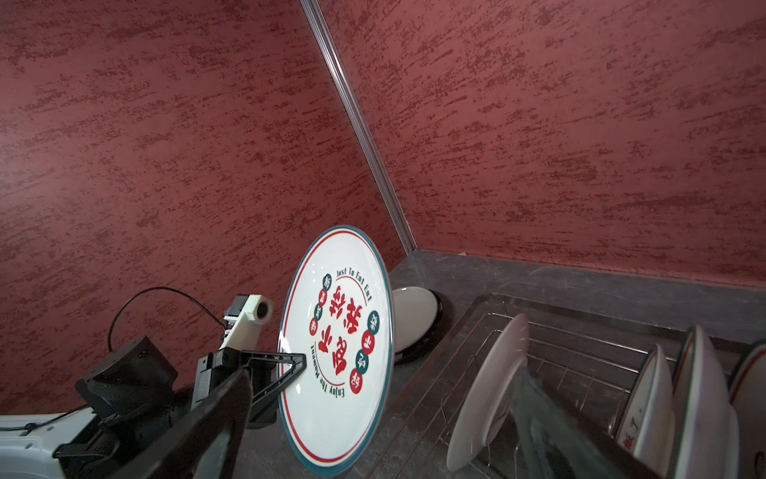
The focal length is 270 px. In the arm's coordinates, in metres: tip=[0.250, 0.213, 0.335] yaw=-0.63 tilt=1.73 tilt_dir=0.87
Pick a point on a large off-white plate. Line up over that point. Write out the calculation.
Large off-white plate: at (477, 424)
Going straight down, the gripper lands: below the picture
Offset right in the picture ≈ 0.024 m
Offset up in the picture ≈ 0.121 m
Picture right, in the arm's axes = (cos(yaw), sin(yaw)) = (cos(-0.63), sin(-0.63)) = (0.808, -0.589)
Picture up, in the arm's axes = (-sin(yaw), cos(yaw)) = (0.589, 0.808)
Move = offset right × picture right + offset up × picture up = 0.024 × (0.808, -0.589) + 0.121 × (0.589, 0.808) = (0.091, 0.084) m
Target = tip + move = (0.250, 0.213) + (0.091, 0.084) = (0.341, 0.297) m
Length of the move = √(0.091² + 0.084²) = 0.124 m
Lined up before the move (within 0.02 m)? 0.124 ≥ 0.02, so no
